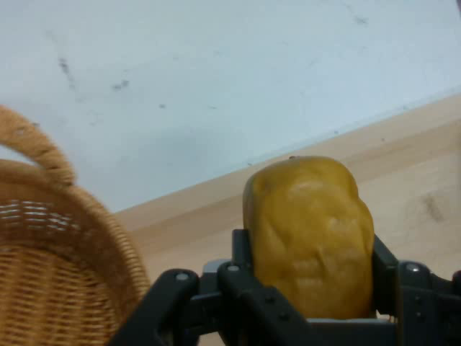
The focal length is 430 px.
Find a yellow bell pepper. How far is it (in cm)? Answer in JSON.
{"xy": [310, 231], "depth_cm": 14.9}
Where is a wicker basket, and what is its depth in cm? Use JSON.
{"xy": [50, 267], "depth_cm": 33.3}
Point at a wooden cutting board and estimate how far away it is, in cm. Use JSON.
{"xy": [403, 174], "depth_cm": 35.0}
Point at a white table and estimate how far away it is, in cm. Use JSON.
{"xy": [217, 86], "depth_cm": 39.1}
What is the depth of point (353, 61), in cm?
39.0
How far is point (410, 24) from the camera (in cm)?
39.9
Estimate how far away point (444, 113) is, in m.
0.36
